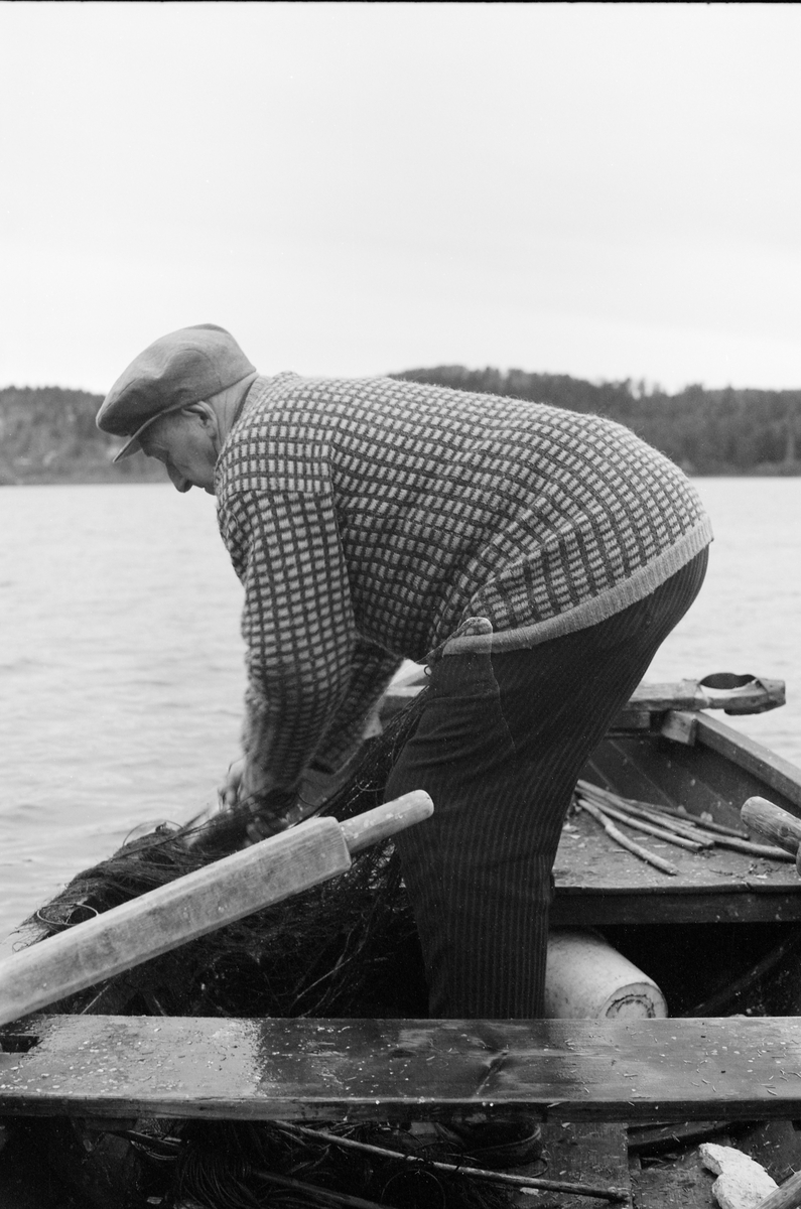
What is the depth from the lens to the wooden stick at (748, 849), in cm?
352.9
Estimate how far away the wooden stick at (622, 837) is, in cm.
371.9
